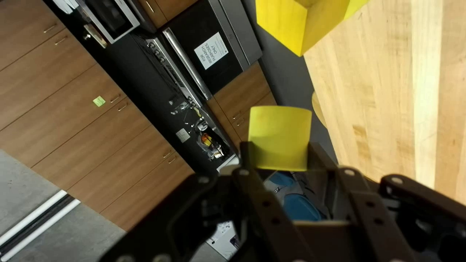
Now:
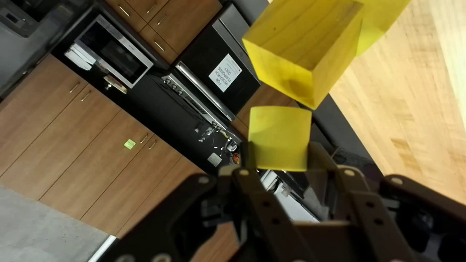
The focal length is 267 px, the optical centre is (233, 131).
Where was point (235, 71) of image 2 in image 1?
[221, 52]
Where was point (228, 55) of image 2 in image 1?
[217, 33]
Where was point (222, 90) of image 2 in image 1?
[205, 67]
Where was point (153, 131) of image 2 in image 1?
[125, 93]
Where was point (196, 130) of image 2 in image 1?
[170, 102]
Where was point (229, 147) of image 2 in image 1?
[200, 126]
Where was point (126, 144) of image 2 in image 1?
[95, 100]
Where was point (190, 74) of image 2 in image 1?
[176, 44]
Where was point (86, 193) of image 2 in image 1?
[42, 142]
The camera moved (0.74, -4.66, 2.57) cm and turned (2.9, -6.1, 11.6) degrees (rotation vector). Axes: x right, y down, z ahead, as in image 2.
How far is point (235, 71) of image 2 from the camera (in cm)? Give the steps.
Match in image 1: (221, 52)
Lens distortion: small
Without the rotation = (221, 52) rotated by (-2.9, 6.1, -11.6) degrees = (235, 68)
Shift in y = 68 - 71 = -3 px, too small to triangulate
Estimated depth ≈ 258.6 cm
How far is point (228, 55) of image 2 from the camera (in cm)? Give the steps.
Match in image 1: (217, 33)
Lens distortion: small
Without the rotation = (217, 33) rotated by (-2.9, 6.1, -11.6) degrees = (228, 51)
Shift in y = 51 - 55 = -4 px, too small to triangulate
Estimated depth ≈ 251.5 cm
